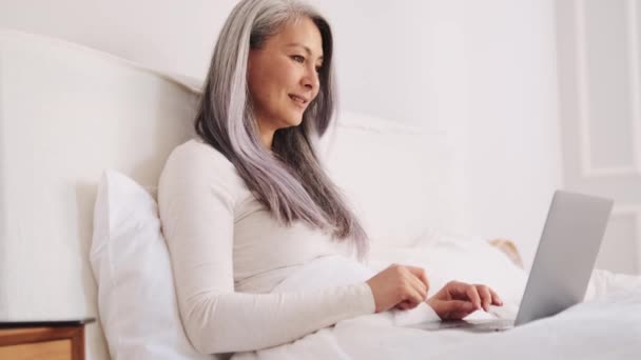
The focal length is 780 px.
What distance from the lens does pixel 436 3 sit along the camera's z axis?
9.41ft

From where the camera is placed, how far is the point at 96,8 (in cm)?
156

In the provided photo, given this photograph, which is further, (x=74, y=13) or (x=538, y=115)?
(x=538, y=115)

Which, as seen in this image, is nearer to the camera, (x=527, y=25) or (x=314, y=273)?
(x=314, y=273)

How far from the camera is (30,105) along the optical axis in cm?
117

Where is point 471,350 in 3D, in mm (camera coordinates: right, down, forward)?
(190, 214, 985)

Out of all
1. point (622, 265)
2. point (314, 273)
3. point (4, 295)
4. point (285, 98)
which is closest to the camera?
point (4, 295)

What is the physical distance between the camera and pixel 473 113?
306 centimetres

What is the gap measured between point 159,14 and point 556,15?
2.39 metres

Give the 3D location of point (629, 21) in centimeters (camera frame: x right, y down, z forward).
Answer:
(135, -69, 342)

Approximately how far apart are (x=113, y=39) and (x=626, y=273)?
2.61 m

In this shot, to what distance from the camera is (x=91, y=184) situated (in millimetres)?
1259

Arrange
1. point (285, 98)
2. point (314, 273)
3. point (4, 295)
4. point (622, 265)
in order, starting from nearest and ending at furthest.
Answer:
point (4, 295)
point (314, 273)
point (285, 98)
point (622, 265)

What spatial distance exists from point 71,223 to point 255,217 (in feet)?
1.06

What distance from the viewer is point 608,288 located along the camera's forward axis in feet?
5.86

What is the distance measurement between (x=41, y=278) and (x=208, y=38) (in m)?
0.88

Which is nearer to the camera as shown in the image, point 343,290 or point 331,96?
point 343,290

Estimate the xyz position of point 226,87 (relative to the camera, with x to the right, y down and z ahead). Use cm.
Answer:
(-18, -18, 149)

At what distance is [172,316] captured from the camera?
1.21 meters

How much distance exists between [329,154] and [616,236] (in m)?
2.03

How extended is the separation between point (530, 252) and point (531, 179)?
0.31 metres

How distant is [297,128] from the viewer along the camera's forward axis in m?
1.73

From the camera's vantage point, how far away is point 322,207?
1.56 m
